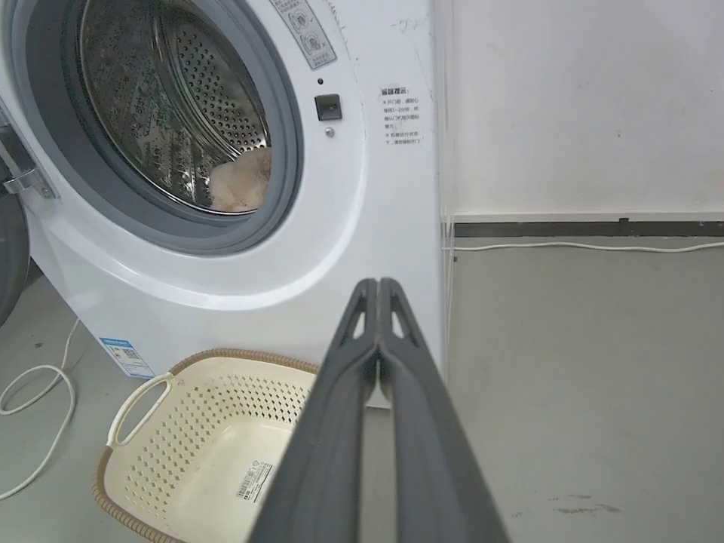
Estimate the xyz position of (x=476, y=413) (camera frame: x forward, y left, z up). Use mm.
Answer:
(587, -182, -227)

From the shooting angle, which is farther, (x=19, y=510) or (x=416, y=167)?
(x=19, y=510)

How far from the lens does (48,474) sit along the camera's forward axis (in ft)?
2.001

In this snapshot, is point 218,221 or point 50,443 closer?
point 218,221

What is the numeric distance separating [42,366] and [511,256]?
3.574ft

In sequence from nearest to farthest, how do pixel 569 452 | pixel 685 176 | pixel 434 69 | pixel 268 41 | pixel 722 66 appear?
pixel 434 69
pixel 268 41
pixel 569 452
pixel 722 66
pixel 685 176

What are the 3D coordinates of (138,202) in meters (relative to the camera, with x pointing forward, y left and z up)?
(0.506, 0.308, 0.096)

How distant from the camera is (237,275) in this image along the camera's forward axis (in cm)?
49.4

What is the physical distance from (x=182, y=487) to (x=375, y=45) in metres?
0.629

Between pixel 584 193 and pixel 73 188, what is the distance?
0.950m

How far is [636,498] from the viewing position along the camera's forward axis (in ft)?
1.501

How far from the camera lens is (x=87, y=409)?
71.0 centimetres

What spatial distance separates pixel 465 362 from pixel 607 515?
0.289m

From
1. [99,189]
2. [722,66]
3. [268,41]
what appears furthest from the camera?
[722,66]

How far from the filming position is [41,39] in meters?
0.376

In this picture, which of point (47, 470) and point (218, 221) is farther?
point (47, 470)

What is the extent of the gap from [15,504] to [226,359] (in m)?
0.433

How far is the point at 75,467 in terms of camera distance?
2.015 feet

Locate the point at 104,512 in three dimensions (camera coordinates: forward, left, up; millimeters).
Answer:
(547, 389, -364)

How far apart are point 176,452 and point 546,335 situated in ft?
2.149

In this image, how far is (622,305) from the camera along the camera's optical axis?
70.6 cm

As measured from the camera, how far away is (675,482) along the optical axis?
0.463 m

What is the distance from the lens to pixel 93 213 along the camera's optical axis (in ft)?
1.609
